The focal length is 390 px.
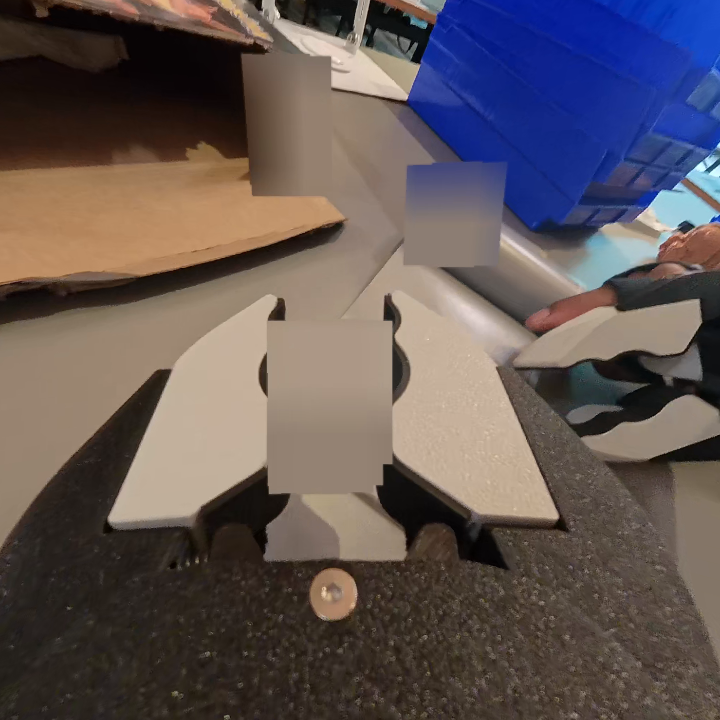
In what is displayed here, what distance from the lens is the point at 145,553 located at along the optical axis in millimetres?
59

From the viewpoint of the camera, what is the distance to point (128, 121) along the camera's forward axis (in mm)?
245

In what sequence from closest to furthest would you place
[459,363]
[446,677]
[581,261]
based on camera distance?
[446,677] → [459,363] → [581,261]

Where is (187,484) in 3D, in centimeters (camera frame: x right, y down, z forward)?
(-3.0, 2.1, 6.8)

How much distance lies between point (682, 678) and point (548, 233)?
483mm

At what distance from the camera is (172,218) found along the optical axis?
0.709 ft

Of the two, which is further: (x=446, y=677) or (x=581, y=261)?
(x=581, y=261)

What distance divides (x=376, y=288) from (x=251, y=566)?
0.712 ft

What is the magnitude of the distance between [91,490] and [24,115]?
0.267m

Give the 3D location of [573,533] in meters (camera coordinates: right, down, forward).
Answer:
(0.032, 0.026, 0.065)

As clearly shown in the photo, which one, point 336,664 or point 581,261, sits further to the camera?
point 581,261

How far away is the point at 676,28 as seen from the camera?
0.302 m

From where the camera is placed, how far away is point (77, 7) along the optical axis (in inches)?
6.06

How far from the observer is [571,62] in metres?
0.356

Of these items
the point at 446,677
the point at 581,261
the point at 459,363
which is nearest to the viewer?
the point at 446,677

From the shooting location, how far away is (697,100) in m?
0.325

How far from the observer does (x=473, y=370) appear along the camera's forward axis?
0.313 ft

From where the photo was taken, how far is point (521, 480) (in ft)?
0.236

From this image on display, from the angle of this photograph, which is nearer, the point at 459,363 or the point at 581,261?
the point at 459,363

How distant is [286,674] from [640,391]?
267 mm

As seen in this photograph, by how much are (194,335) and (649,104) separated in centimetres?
40.2

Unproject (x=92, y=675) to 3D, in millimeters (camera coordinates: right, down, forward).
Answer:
(-30, 34, 45)
